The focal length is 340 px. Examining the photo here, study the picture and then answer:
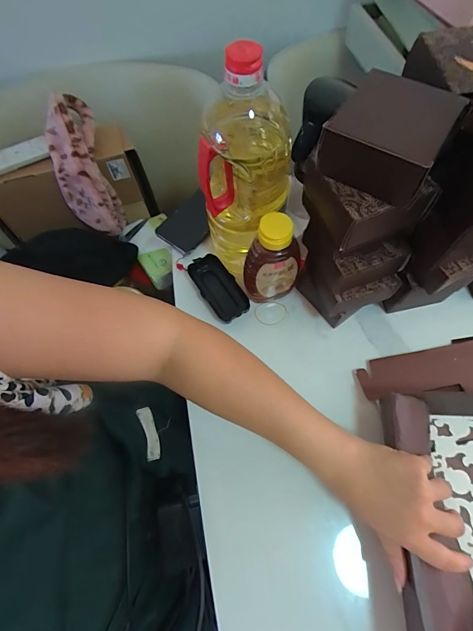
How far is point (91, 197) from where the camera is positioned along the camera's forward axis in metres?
0.602

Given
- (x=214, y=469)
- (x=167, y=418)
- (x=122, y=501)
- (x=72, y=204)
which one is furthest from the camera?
(x=72, y=204)

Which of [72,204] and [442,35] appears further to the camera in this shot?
[72,204]

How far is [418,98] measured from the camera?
288 mm

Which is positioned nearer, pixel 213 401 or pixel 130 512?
pixel 213 401

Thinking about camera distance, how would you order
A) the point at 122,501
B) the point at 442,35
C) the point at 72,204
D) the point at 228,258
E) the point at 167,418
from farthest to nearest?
the point at 72,204
the point at 228,258
the point at 167,418
the point at 122,501
the point at 442,35

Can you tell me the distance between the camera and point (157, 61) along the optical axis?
0.645m

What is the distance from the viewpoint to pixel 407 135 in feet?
1.013

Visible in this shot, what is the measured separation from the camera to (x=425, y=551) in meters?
0.314

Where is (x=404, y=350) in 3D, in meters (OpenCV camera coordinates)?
(0.237, 0.049, 0.484)

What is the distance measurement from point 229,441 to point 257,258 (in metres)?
0.235

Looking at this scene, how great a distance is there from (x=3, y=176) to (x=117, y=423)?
447mm

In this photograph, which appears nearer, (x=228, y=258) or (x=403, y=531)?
(x=403, y=531)

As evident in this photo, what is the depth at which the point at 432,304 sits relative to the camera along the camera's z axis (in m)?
0.507

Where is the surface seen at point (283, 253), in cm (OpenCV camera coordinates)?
(5.7, -7.5, 41.6)

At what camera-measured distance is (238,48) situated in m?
0.310

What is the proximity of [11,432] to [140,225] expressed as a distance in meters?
0.522

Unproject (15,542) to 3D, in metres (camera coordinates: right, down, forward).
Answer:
(-0.157, 0.161, 0.244)

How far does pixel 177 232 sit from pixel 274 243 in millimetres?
230

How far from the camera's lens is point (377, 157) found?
319 millimetres

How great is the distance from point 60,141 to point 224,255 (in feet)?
1.080

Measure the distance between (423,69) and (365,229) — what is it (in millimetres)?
156

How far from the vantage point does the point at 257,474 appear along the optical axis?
439mm
